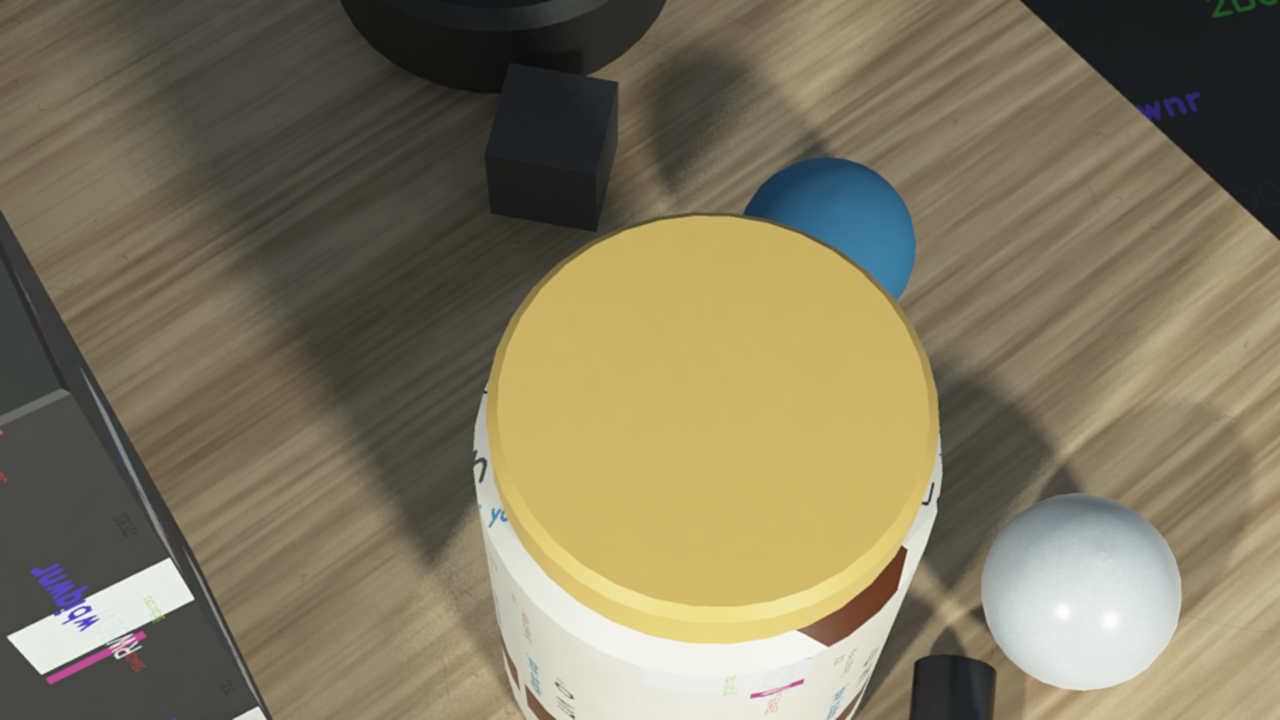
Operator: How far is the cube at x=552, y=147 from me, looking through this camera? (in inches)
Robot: The cube at x=552, y=147 sits about 17.8 inches away.
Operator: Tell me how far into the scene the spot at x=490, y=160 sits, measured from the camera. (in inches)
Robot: Somewhere near 17.8 inches.
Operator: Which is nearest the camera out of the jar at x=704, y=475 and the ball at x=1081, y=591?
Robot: The jar.
